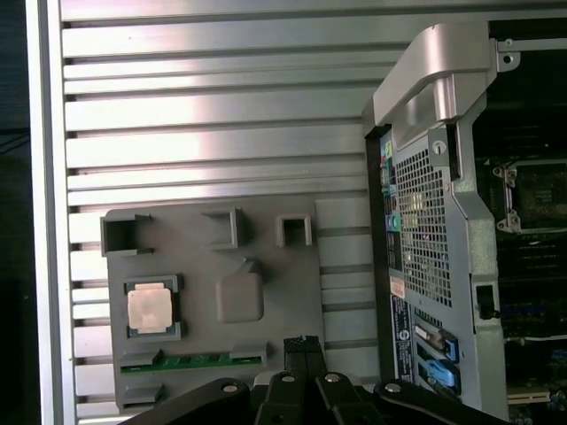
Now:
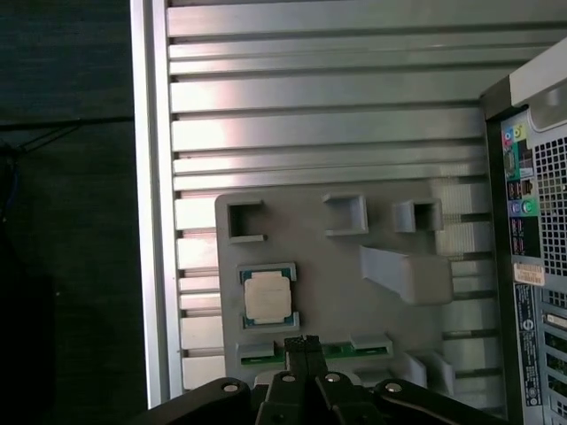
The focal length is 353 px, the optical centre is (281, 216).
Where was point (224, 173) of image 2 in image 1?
[117, 188]
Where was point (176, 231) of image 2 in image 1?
[71, 244]
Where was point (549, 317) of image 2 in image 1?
[416, 328]
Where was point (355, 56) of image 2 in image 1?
[244, 75]
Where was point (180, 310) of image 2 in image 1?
[73, 320]
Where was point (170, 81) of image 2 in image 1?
[66, 100]
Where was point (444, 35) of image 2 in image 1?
[331, 55]
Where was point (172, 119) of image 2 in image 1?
[67, 136]
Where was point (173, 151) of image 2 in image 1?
[67, 168]
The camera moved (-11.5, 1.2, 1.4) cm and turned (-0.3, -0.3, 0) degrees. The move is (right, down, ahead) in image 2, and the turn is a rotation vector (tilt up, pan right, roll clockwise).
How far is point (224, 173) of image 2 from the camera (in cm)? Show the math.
Same point in image 1: (117, 188)
Lens distortion: small
Without the rotation = (117, 188) rotated by (0.3, 0.3, 0) degrees = (119, 186)
Parallax in x = 119 - 224 = -105 px
Pixels from centre = 119 - 281 = -162 px
Depth = (focal length * move right - pixels from centre * move ahead) / parallax = (353 * (-11.5) - (-162) * 1.4) / (-105) = (-4059.5 - (-226.8)) / (-105) = -3832.7 / (-105) = 36.5 cm
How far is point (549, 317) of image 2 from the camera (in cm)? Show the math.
Same point in image 1: (416, 328)
Lens distortion: small
Without the rotation = (416, 328) rotated by (0.3, 0.3, 0) degrees = (418, 326)
Parallax in x = 418 - 549 = -131 px
Pixels from centre = 418 - 281 = 137 px
Depth = (focal length * move right - pixels from centre * move ahead) / parallax = (353 * (-11.5) - 137 * 1.4) / (-131) = (-4059.5 - 191.8) / (-131) = -4251.3 / (-131) = 32.5 cm
